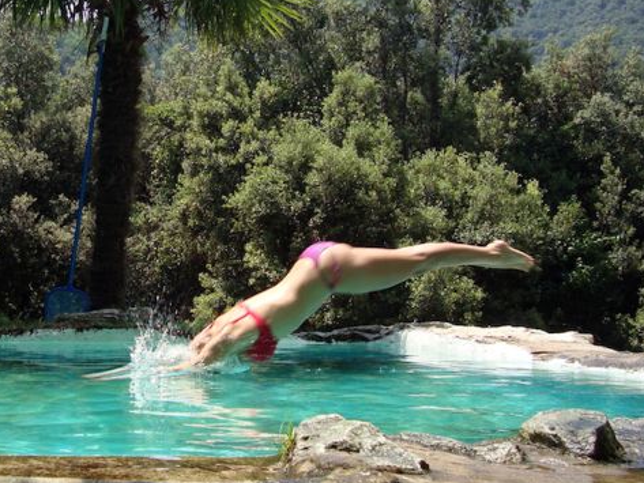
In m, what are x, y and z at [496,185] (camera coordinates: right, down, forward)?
(3.92, -1.26, 19.82)

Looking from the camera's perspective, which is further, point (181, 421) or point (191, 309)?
point (191, 309)

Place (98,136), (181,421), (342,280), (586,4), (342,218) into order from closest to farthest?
(342,280)
(181,421)
(98,136)
(342,218)
(586,4)

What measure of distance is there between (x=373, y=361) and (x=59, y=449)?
300 inches

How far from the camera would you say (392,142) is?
1922 cm

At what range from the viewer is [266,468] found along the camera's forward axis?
365cm

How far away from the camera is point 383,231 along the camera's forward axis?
17.0 m

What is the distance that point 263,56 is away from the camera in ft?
85.1

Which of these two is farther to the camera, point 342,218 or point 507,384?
point 342,218

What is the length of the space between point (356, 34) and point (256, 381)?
1912 centimetres

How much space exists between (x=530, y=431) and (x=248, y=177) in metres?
13.0

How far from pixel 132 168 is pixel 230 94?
759 centimetres

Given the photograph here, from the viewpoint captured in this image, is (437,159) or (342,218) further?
(437,159)

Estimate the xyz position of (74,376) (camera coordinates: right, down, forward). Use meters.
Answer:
(-2.66, 1.45, 9.25)

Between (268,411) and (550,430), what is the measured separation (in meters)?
2.93

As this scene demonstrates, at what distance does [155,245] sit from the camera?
20826mm

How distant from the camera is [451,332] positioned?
537 inches

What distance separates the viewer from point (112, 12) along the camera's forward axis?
535 inches

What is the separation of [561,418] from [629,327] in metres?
18.6

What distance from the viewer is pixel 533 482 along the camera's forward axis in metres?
3.88

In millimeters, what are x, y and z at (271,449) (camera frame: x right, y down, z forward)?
(-304, 1256, 5241)

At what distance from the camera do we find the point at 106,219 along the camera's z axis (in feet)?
46.1

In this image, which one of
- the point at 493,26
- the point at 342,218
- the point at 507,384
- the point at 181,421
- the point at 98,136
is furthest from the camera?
the point at 493,26
